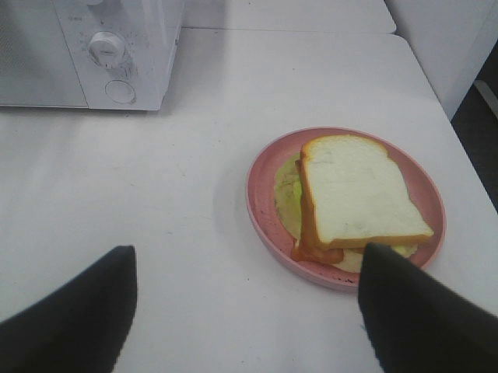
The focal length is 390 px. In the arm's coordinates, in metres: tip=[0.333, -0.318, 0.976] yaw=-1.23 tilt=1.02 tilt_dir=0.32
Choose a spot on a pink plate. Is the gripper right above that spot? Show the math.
Pink plate: pixel (264, 204)
Spot straight below the gripper: below the picture
Gap right in the picture ≈ 0.034 m
Gap up in the picture ≈ 0.180 m
Picture right, in the arm's axes = (cos(yaw), sin(yaw)) = (cos(-1.23), sin(-1.23)) = (0.334, -0.942)
Picture up, in the arm's axes = (-sin(yaw), cos(yaw)) = (0.942, 0.334)
Move = gap right * picture right + gap up * picture up = 0.034 * (0.334, -0.942) + 0.180 * (0.942, 0.334) = (0.181, 0.028) m
Goal = tip + move = (0.333, -0.318) + (0.181, 0.028) = (0.514, -0.290) m
Length of the move = sqrt(0.181^2 + 0.028^2) = 0.183 m
Lined up (within 0.02 m)? 0.183 >= 0.02, so no
